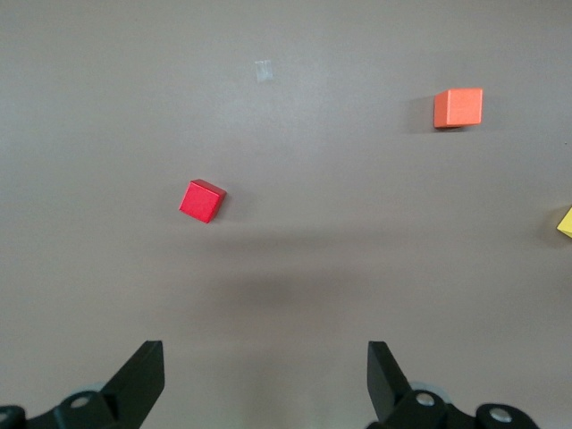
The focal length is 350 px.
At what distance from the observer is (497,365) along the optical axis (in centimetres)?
61.5

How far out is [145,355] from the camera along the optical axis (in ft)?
0.436

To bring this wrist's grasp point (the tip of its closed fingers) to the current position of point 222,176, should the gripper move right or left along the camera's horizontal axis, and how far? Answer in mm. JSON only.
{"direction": "left", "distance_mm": 97}

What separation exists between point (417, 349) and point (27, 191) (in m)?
0.712

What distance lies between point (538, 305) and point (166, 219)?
2.135ft

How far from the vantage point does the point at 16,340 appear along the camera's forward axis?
23.91 inches

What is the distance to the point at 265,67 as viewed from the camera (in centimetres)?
52.5

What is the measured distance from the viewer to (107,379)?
62.1 cm

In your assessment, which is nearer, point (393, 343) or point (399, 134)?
point (399, 134)

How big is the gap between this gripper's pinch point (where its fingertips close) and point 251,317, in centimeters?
45.1

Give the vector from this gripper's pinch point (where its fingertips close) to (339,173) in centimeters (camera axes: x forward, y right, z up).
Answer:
(39.0, 9.1, 13.3)

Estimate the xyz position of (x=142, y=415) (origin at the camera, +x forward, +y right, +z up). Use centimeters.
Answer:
(12.7, -5.4, -7.3)

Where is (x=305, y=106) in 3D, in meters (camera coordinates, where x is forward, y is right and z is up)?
(0.536, 0.025, 0.173)

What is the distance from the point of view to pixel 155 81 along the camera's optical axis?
52.9 cm

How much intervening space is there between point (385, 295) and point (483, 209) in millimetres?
214

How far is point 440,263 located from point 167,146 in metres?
0.487

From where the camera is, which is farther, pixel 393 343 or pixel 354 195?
pixel 393 343

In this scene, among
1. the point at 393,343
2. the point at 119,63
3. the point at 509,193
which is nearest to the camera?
the point at 119,63

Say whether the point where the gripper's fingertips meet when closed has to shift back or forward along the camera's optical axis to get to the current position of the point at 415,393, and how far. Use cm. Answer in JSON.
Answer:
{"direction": "back", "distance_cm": 5.9}

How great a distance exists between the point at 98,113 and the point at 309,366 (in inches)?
21.62

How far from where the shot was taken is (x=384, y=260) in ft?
1.904

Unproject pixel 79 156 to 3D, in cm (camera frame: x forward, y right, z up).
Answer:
(55.0, -33.6, 9.8)

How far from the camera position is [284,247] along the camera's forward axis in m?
0.576

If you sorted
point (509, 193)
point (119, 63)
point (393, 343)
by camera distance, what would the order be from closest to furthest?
point (119, 63), point (509, 193), point (393, 343)

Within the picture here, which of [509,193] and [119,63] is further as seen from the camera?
[509,193]

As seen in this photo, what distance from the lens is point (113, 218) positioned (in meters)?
0.568

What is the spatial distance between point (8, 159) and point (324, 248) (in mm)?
530
